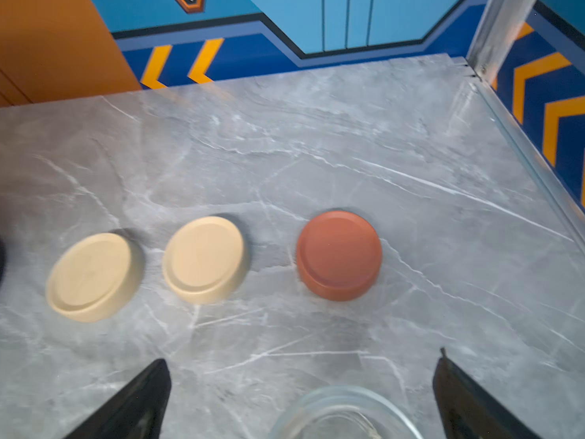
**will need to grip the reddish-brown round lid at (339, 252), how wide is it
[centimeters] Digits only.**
8.0

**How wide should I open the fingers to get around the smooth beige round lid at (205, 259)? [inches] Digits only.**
3.2

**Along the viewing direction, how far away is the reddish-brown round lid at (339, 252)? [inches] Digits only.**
10.1

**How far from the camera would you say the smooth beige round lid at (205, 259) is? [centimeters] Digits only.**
25.9

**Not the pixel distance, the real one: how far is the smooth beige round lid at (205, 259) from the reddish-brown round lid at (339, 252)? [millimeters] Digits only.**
131

